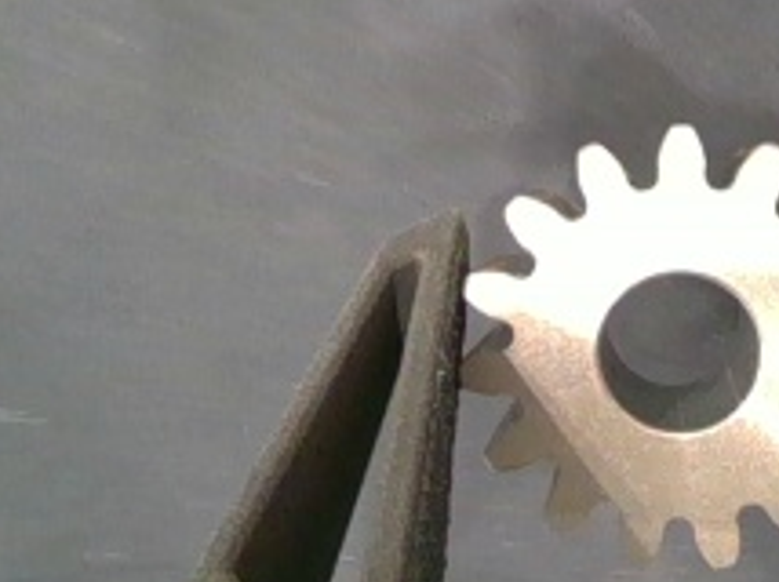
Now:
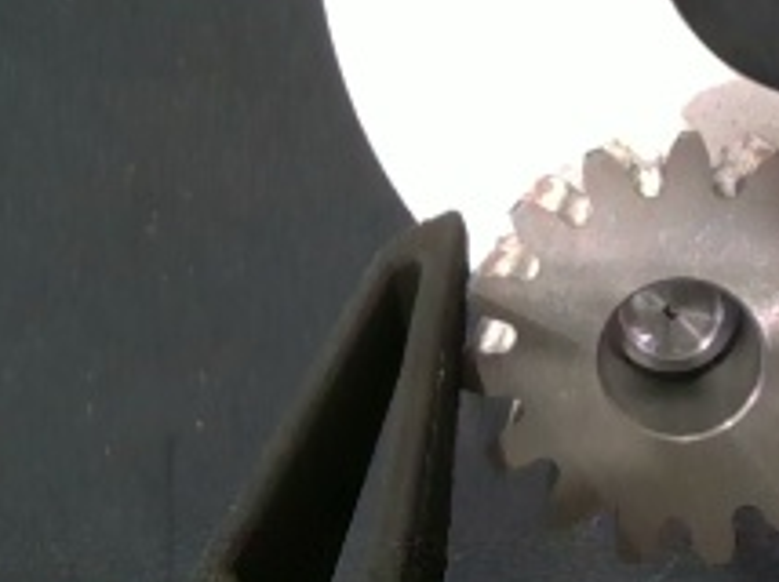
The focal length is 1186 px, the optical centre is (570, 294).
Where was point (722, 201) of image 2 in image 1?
moved
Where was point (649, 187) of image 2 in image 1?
moved
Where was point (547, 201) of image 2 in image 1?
moved
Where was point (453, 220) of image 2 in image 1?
on the gripper
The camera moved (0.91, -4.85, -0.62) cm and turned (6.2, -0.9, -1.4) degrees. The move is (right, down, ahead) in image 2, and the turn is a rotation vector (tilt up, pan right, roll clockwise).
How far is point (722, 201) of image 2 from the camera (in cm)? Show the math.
Match in image 1: it moved, so can't triangulate
Depth by eye ≈ 10.9 cm
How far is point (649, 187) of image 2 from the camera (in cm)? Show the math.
Match in image 1: it moved, so can't triangulate
Depth by eye ≈ 11.1 cm
